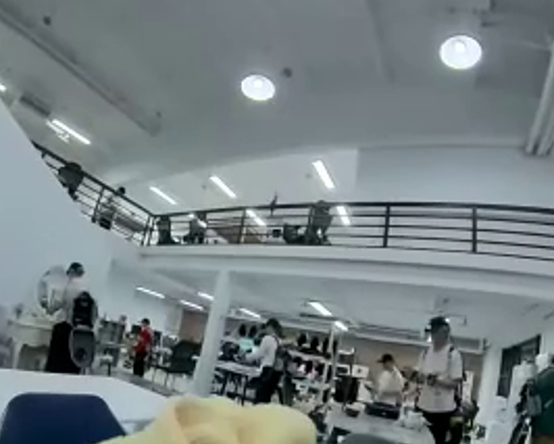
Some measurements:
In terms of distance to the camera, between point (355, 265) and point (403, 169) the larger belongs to point (403, 169).
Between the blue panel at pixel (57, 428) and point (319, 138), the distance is 6.26 m.
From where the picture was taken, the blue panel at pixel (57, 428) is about 0.51 m away.
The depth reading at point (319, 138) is 6.25 m.
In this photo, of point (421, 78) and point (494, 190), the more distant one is point (421, 78).
